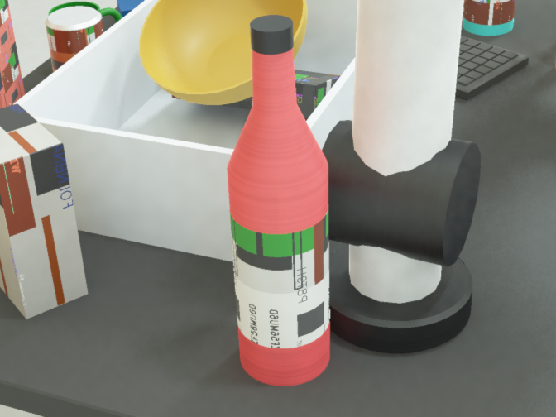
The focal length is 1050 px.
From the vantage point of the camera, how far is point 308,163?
767mm

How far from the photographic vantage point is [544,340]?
35.45 inches

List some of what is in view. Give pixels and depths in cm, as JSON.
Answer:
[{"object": "bottle", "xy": [279, 222], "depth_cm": 77.6}, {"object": "box", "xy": [22, 208], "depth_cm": 89.2}, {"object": "bowl", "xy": [209, 45], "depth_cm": 123.2}]

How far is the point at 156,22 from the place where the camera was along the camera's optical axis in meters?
1.21

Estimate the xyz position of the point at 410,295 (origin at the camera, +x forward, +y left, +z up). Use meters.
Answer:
(0.891, -0.112, -0.073)

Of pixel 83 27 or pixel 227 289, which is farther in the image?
pixel 83 27

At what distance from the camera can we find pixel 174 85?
1.19 m

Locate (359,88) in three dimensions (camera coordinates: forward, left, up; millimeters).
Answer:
(823, -63, 93)

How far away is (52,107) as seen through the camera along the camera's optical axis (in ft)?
3.60

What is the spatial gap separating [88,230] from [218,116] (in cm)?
26.6

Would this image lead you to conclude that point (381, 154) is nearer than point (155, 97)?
Yes

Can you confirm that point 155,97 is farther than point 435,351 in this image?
Yes

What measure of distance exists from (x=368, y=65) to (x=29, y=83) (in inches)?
26.86

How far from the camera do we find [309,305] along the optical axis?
32.52 inches

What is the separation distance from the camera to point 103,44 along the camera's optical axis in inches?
46.20

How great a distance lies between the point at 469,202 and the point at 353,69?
25.8 centimetres

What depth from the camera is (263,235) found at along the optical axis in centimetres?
78.4

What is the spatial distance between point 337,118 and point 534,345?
303 millimetres
